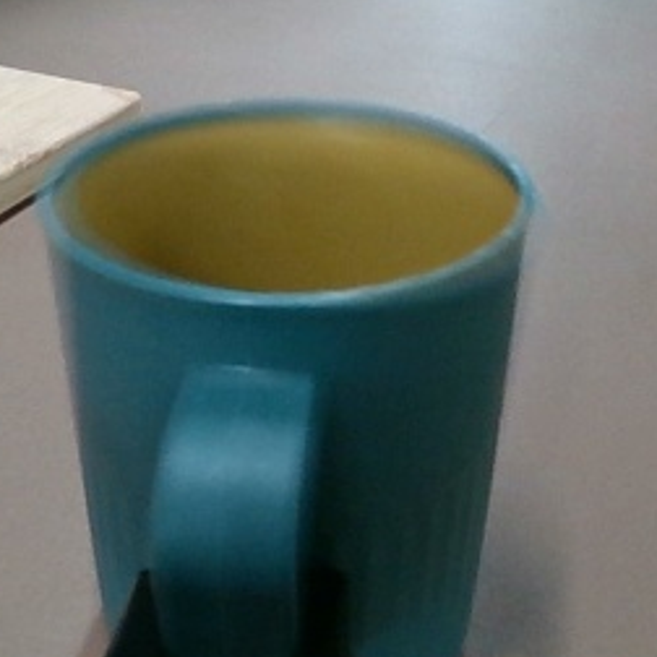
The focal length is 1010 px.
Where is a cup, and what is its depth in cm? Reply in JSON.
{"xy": [308, 355], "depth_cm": 13.4}
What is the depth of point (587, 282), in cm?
37.4
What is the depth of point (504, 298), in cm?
15.0
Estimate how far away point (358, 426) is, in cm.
14.0
